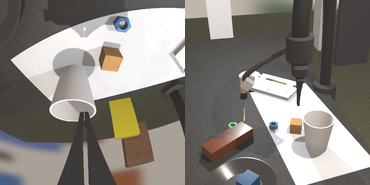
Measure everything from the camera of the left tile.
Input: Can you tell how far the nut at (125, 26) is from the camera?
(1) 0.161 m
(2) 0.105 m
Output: (1) 0.161 m
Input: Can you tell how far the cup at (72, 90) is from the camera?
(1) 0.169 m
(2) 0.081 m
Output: (1) 0.169 m
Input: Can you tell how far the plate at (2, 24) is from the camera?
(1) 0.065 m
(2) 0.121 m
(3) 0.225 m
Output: (2) 0.121 m
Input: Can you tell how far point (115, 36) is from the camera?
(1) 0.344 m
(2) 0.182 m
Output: (2) 0.182 m
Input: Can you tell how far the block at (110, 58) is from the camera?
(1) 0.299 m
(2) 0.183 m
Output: (2) 0.183 m
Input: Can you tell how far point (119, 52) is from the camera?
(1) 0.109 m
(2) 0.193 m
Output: (2) 0.193 m
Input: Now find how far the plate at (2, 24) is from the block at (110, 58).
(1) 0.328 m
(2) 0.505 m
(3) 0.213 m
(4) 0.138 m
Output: (3) 0.213 m
